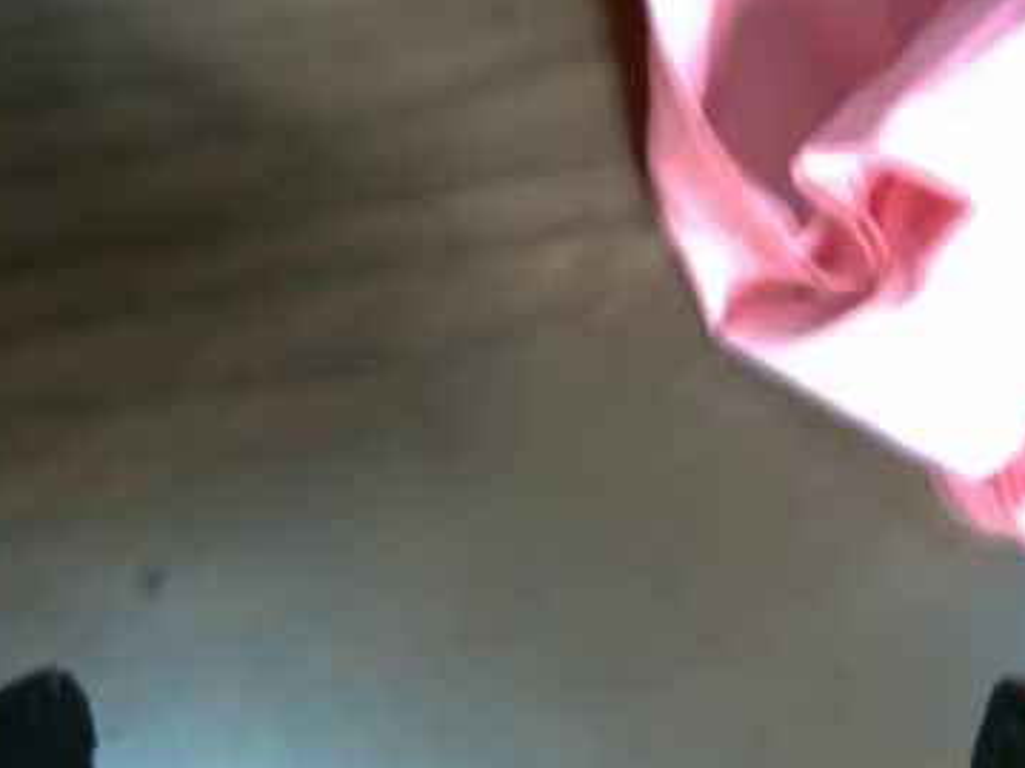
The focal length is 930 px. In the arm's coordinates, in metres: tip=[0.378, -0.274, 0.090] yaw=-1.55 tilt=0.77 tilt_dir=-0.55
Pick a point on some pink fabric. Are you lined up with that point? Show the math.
Pink fabric: at (1006, 167)
Spot straight below the gripper: (286, 643)
Gap right in the image ≈ 0.142 m
Gap up in the image ≈ 0.104 m
Image right, in the arm's axes = (cos(yaw), sin(yaw)) = (cos(-1.55), sin(-1.55)) = (0.021, -1.000)
Image up, in the arm's axes = (-sin(yaw), cos(yaw)) = (1.000, 0.021)
Move = gap right × image right + gap up × image up = 0.142 × (0.021, -1.000) + 0.104 × (1.000, 0.021) = (0.107, -0.140) m
New position = tip + move = (0.378, -0.274) + (0.107, -0.140) = (0.485, -0.414) m
Length of the move = √(0.107² + (-0.140)²) = 0.176 m
Lined up (within 0.02 m)? 0.176 ≥ 0.02, so no
